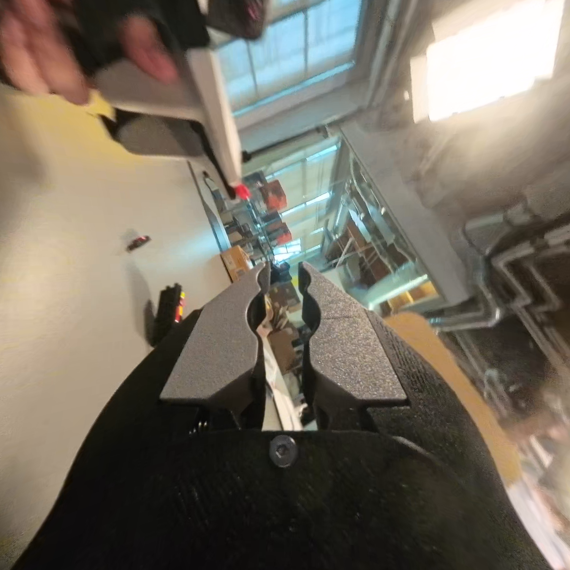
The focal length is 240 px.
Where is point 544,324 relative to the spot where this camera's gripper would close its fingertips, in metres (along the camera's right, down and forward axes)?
(2.659, 0.423, 2.301)

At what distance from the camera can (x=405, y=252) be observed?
3787 millimetres

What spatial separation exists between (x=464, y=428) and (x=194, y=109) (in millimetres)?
169

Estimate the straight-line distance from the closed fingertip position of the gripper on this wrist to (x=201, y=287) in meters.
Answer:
0.202

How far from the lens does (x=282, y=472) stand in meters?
0.047

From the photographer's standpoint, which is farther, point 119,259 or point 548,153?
point 548,153

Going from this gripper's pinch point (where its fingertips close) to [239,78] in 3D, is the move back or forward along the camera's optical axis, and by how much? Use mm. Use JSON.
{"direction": "forward", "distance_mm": 2657}

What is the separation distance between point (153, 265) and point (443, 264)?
3283 millimetres

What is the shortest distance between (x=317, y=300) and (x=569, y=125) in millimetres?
2774

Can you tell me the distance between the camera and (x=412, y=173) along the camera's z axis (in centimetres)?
307.2

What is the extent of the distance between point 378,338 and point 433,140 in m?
3.607

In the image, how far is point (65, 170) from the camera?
6.31 inches

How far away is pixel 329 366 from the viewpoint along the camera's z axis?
72mm

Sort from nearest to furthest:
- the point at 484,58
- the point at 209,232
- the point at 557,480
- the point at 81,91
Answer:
the point at 81,91, the point at 209,232, the point at 557,480, the point at 484,58

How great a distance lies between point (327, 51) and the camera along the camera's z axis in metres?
2.939

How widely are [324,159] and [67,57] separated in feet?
17.096

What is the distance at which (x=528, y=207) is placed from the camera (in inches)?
78.11

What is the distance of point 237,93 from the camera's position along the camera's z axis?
2.955 metres

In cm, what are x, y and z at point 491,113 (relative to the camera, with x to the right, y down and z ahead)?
(164.2, -136.3, 190.4)

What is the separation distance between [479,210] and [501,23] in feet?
8.427

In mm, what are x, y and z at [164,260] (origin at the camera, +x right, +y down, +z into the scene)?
(-125, -25, 248)

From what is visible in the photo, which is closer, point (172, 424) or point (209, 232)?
point (172, 424)

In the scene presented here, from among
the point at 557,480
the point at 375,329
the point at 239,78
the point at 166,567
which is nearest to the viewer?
the point at 166,567

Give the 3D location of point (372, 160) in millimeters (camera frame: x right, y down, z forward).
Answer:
(1176, -1666, 3207)

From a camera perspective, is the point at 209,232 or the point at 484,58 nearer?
the point at 209,232

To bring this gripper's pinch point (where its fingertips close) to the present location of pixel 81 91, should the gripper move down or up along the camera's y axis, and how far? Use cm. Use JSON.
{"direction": "up", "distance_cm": 10.0}

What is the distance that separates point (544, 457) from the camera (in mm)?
2514
